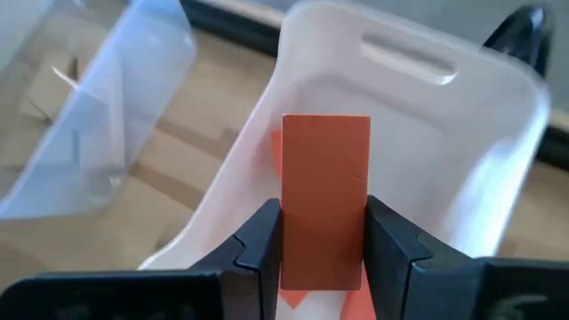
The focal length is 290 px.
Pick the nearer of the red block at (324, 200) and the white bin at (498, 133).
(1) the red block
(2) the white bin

(1)

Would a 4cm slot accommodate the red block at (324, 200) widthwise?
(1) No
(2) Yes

(2)

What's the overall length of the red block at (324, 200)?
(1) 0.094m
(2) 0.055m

(2)

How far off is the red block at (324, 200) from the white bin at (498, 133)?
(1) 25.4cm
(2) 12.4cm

(2)

